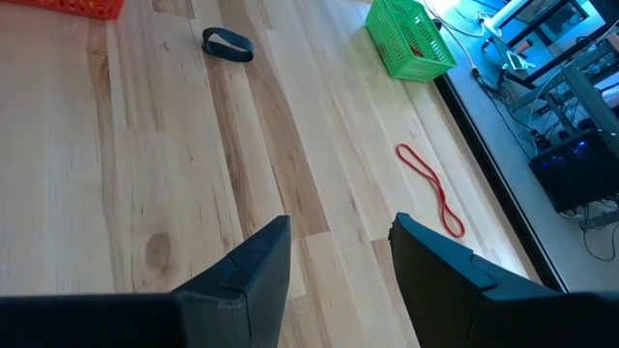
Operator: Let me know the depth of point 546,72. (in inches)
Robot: ~116.6 in
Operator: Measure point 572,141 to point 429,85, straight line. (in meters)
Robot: ~2.611 m
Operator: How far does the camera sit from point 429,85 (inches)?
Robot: ~21.6 in
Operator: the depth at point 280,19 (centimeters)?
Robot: ~43.3 cm
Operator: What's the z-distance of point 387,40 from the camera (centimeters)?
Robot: ~49.2 cm
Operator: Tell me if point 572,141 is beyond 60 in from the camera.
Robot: yes
